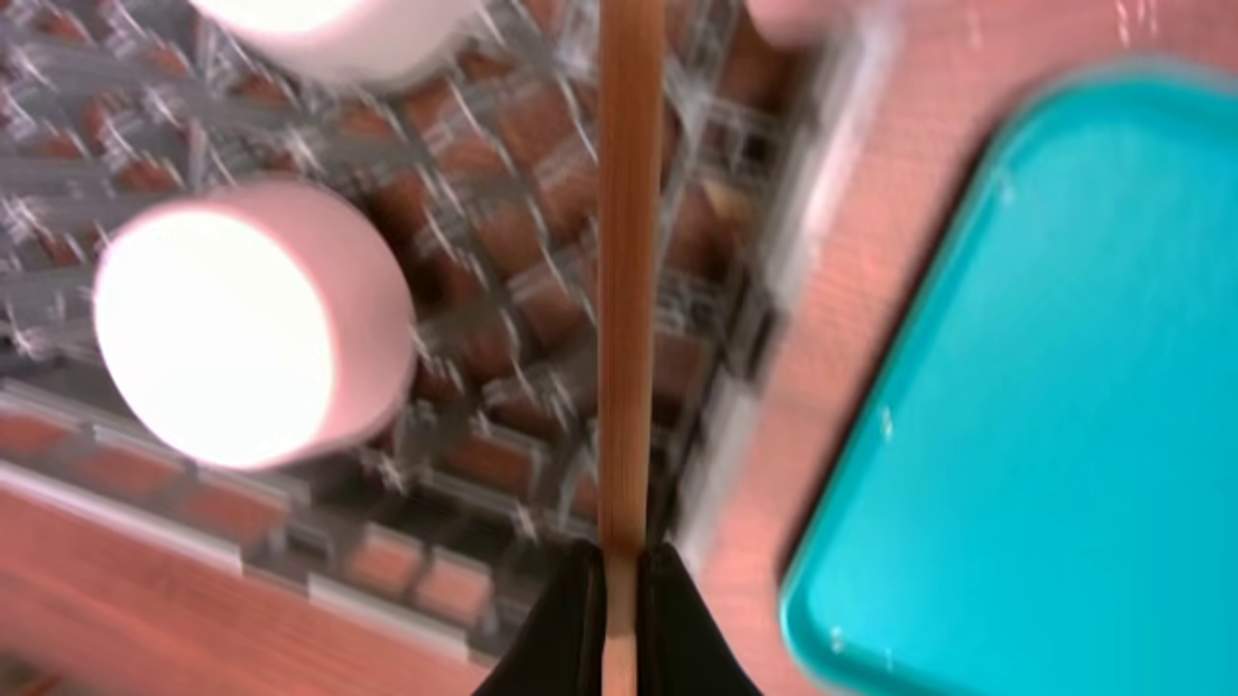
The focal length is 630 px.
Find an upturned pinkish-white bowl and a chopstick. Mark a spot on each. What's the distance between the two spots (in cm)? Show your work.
Upturned pinkish-white bowl: at (252, 329), depth: about 21.7 cm
Chopstick: at (623, 250), depth: about 7.3 cm
Difference in the image plane: about 12.9 cm
Depth difference = 21.7 - 7.3 = 14.4 cm
Total distance = sqrt(difference in the image plane^2 + depth difference^2) = sqrt(12.9^2 + 14.4^2) = 19.3 cm
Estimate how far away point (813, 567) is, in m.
0.32
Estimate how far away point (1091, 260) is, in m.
0.26
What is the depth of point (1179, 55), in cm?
23.9
